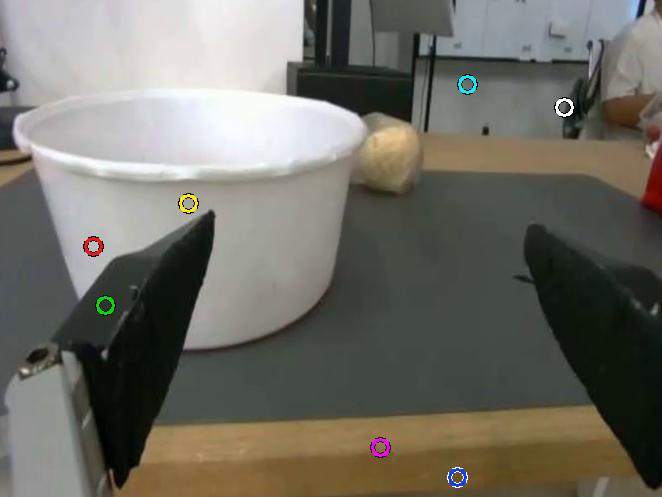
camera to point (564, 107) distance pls It's roughly 124.9 in from the lens.
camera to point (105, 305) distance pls Close to 3.4 in.
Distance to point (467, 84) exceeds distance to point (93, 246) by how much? Around 111.5 in, I think.
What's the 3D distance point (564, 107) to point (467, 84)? About 32.8 in.
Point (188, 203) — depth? It's 8.2 in away.
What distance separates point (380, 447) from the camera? That's 8.4 in.
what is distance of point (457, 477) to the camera Maybe 8.9 in.
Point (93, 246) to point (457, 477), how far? It's about 8.9 in.
